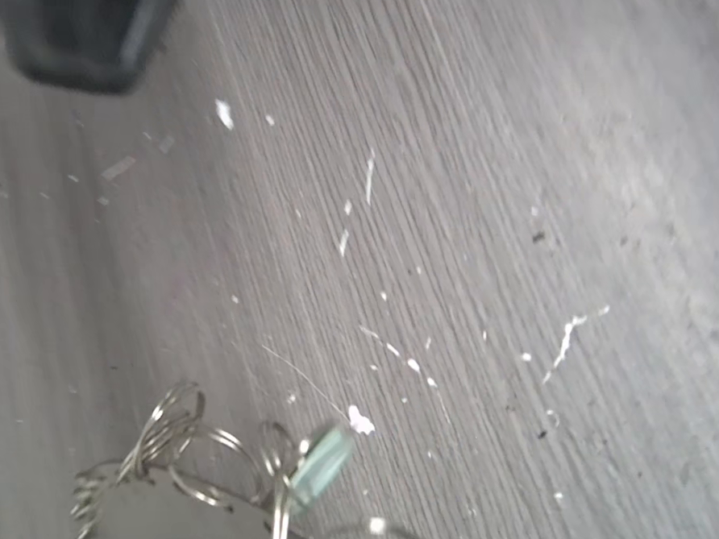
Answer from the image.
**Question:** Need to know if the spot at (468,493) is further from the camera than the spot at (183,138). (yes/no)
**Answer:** No.

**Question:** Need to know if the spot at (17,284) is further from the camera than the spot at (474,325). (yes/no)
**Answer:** Yes.

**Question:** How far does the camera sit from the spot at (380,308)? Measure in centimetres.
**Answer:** Approximately 21.2cm.

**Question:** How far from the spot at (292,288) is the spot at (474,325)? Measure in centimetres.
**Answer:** 7.0cm or so.

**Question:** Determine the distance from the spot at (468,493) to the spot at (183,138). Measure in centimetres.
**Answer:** I get 17.9cm.

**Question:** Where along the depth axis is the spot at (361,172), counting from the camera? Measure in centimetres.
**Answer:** Around 22.2cm.

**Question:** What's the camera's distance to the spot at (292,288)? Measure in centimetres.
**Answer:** The depth is 21.8cm.

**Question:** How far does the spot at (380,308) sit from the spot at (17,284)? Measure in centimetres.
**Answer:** I'd say 17.4cm.

